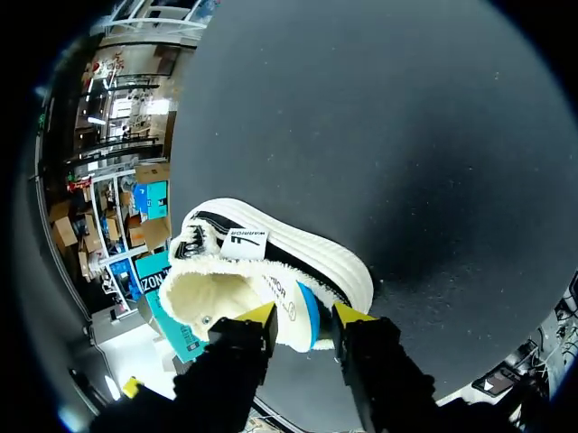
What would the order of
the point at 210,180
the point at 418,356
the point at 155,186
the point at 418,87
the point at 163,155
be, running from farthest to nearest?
the point at 163,155 > the point at 155,186 > the point at 210,180 > the point at 418,356 > the point at 418,87

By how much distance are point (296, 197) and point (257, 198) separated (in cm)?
5.2

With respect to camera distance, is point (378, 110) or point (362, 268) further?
point (362, 268)

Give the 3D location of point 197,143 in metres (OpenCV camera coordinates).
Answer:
(-0.178, -0.148, 0.264)

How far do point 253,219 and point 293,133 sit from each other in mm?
87

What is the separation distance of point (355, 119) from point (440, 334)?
17.8 cm

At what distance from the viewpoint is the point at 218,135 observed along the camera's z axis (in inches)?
8.58

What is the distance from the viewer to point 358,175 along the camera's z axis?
124 mm

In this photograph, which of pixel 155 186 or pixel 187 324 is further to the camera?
pixel 155 186

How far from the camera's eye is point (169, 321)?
0.339 meters

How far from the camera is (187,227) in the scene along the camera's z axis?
18.9cm

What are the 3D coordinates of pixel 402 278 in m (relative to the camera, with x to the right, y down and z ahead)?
(0.073, 0.035, 0.121)

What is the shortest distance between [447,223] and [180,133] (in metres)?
0.478

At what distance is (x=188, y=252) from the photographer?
129mm

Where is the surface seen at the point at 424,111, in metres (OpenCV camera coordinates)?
(0.077, -0.075, 0.083)

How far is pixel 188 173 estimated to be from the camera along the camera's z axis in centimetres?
31.0

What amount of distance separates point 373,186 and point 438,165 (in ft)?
0.156

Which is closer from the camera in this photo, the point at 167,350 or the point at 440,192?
the point at 440,192

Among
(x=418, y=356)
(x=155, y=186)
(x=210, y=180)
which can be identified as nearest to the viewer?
(x=418, y=356)

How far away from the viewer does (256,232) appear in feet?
0.484

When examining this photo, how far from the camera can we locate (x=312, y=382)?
0.225 metres

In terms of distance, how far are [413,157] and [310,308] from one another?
113mm

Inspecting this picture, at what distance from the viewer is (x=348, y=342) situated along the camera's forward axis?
7.1 centimetres
